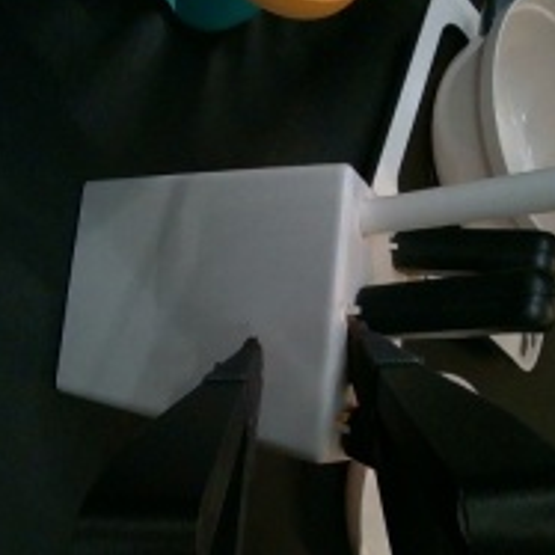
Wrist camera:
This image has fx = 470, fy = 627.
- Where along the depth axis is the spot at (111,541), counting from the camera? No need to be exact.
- 7 centimeters.
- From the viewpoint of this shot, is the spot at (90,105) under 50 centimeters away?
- Yes.
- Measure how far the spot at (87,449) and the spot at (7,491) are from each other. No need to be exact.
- 4 centimeters.
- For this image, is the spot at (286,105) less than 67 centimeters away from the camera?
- Yes.
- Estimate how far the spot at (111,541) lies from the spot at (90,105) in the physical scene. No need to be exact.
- 19 centimeters.
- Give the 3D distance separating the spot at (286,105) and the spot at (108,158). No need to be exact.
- 10 centimeters.
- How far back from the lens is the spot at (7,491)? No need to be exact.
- 21 centimeters.
